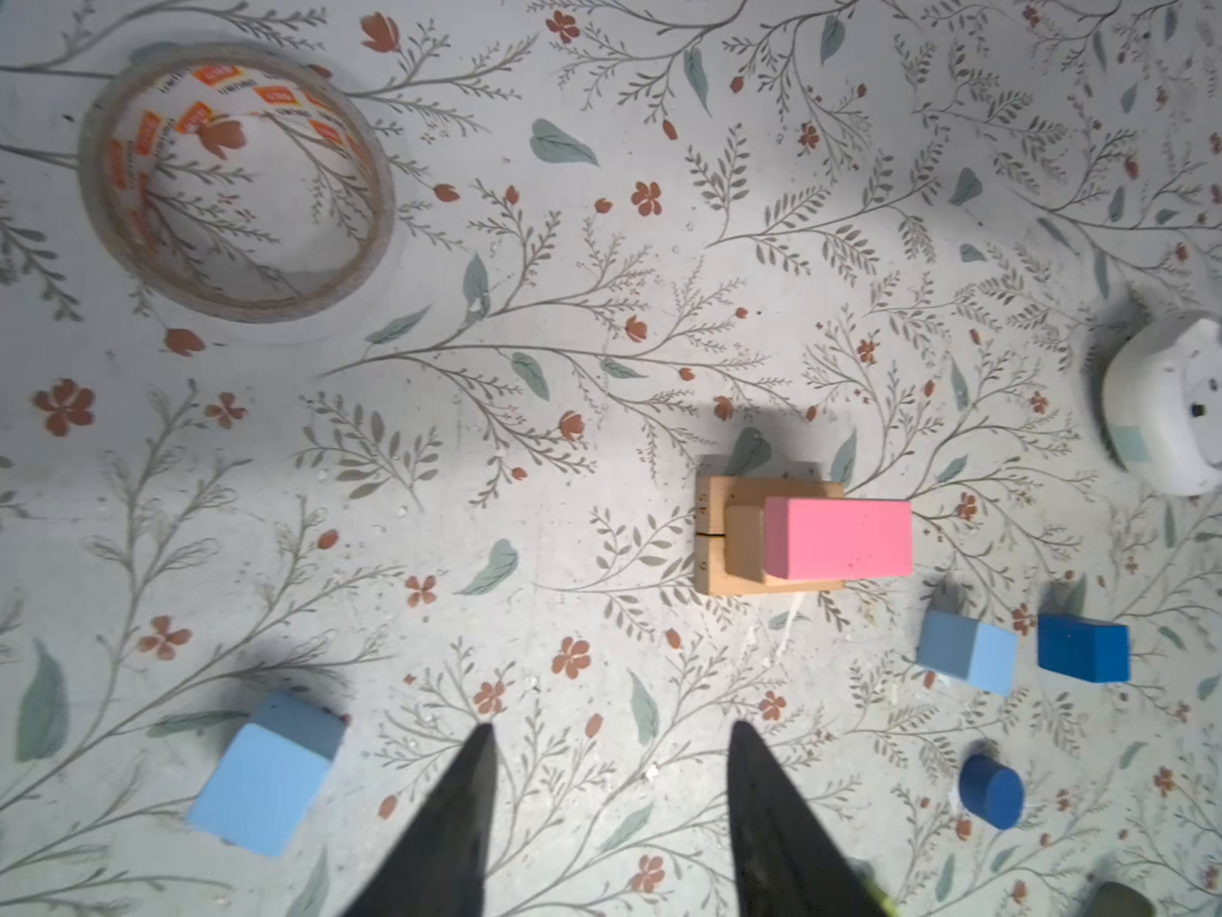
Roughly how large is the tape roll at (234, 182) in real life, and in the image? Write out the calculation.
True size ~ 8.9 cm
Edges: (182, 305), (290, 59)
Size in the image = sqrt((290 - 182)**2 + (305 - 59)**2) = 269 px
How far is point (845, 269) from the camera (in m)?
0.284
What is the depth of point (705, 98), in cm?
26.2
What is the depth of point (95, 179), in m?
0.158
